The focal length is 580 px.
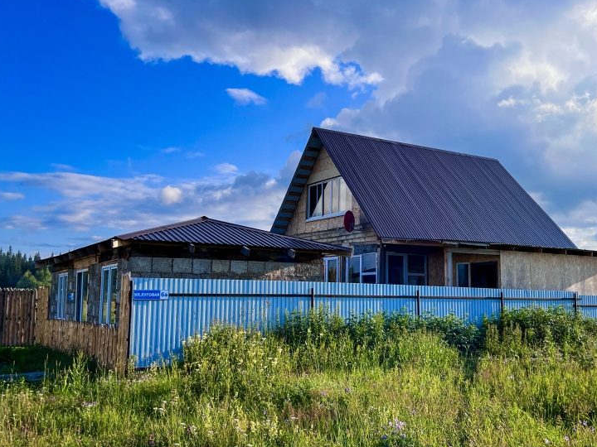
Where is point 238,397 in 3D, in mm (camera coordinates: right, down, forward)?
(-787, 2304, 7648)

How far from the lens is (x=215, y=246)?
1305cm

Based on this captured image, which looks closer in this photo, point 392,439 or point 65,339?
point 392,439

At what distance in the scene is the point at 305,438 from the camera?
18.4ft

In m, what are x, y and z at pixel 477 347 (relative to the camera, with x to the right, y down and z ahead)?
(4.12, 2.86, 13.03)

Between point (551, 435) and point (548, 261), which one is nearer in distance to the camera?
point (551, 435)

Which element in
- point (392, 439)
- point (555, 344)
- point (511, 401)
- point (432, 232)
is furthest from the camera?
point (432, 232)

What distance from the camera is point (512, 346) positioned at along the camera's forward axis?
11.4 meters

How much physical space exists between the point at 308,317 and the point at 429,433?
614 cm

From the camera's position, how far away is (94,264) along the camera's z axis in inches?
617

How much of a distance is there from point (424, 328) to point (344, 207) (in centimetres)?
863

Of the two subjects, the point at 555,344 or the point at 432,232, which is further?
the point at 432,232

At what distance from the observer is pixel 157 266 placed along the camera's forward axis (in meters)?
13.2

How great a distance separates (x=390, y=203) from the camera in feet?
64.7

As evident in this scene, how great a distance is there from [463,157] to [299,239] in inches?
546

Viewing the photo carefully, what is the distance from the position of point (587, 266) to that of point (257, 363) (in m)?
17.2

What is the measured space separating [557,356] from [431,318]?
10.4 ft

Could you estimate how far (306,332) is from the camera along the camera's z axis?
11.3 meters

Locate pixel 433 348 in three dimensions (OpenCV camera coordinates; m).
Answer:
(2.53, 2.36, 10.68)

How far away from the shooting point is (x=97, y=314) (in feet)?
49.2

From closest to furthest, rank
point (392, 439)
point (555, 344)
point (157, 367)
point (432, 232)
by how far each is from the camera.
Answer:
point (392, 439), point (157, 367), point (555, 344), point (432, 232)

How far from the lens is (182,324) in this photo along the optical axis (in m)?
10.6

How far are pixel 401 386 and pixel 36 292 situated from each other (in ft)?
41.5
